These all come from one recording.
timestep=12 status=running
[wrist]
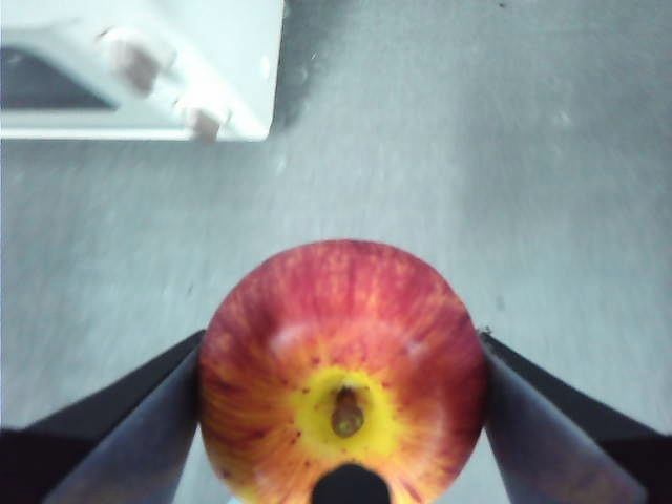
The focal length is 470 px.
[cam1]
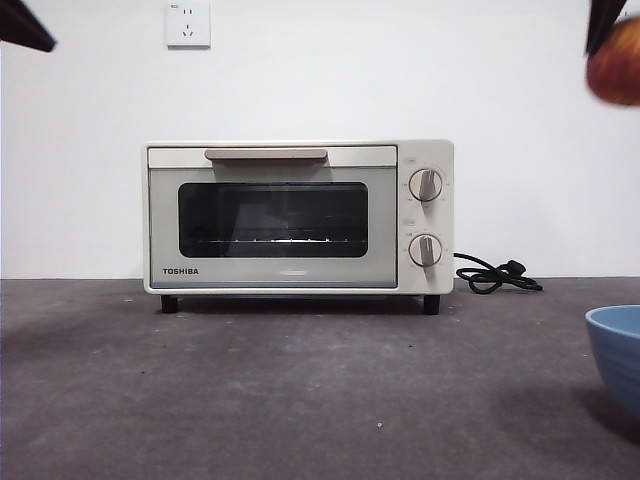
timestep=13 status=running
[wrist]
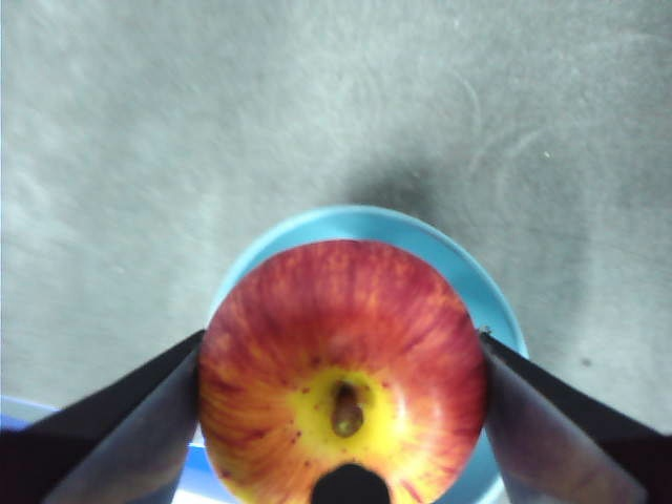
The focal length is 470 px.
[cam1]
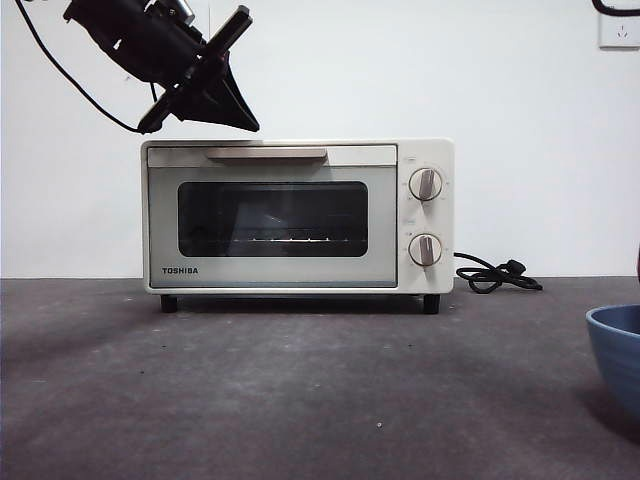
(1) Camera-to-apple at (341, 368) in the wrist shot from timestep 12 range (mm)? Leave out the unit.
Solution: 98
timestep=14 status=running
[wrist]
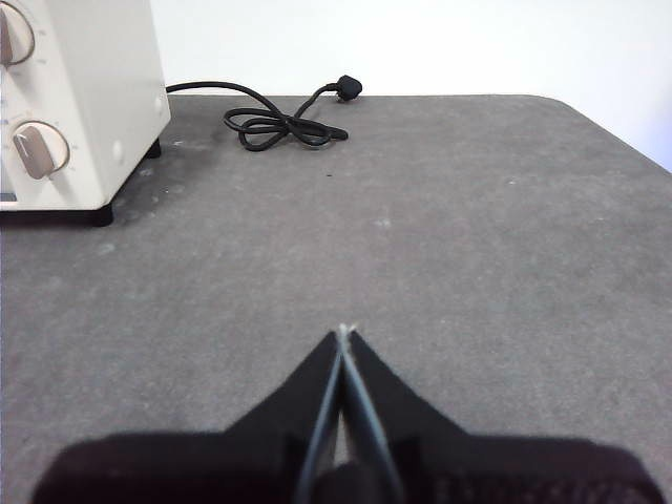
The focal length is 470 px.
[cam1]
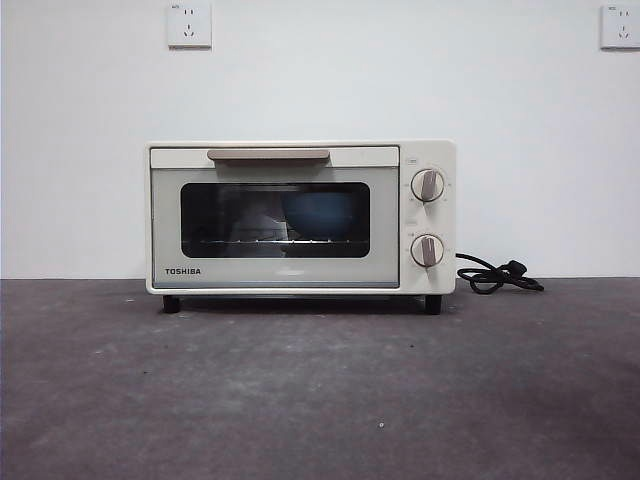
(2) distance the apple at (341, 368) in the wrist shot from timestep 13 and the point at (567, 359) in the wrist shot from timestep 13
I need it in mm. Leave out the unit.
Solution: 137
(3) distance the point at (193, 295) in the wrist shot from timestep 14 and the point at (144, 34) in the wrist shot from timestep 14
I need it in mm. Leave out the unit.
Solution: 279
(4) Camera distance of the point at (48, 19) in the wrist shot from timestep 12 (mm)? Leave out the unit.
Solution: 229
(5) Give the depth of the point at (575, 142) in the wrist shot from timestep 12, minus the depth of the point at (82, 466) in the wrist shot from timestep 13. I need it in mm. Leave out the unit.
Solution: 283
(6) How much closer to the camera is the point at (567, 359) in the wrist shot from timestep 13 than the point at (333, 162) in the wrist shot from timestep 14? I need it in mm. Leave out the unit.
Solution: 327
